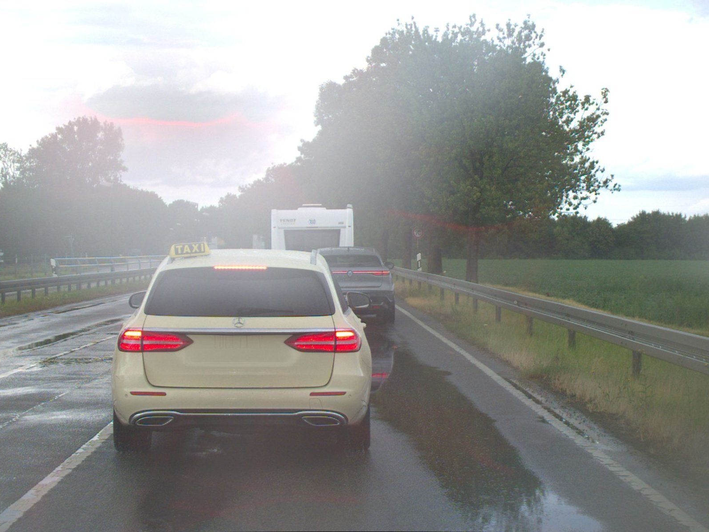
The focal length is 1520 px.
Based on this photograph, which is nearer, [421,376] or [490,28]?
[421,376]

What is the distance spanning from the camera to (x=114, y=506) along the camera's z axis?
30.3ft

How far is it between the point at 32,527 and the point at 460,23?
179ft

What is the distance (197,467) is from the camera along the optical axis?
9.88 meters

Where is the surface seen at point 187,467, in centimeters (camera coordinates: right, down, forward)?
(-109, 131, 989)

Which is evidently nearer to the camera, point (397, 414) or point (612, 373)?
point (397, 414)

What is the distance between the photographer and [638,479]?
9.86 metres

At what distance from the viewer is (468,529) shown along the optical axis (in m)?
8.14

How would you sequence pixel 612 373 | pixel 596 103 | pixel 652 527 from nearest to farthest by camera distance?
pixel 652 527
pixel 612 373
pixel 596 103

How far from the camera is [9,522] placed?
8171 mm

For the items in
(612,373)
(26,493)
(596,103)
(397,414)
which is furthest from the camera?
(596,103)

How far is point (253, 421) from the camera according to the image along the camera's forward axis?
982 centimetres

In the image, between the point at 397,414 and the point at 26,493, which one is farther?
the point at 397,414

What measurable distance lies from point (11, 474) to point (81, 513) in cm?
155

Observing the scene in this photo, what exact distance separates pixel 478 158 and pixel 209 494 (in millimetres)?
59816

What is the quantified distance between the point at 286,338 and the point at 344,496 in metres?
1.08

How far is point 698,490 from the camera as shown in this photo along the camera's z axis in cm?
948

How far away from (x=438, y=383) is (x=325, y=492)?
1.05 m

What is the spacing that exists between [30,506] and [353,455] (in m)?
2.56

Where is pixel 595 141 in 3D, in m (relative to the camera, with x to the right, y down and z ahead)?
(9.43, -4.82, 59.30)

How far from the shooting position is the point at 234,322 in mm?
9975

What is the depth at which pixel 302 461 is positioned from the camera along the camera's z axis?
10307 mm

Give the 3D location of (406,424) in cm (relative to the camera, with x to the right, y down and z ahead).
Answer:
(34, 103, 991)
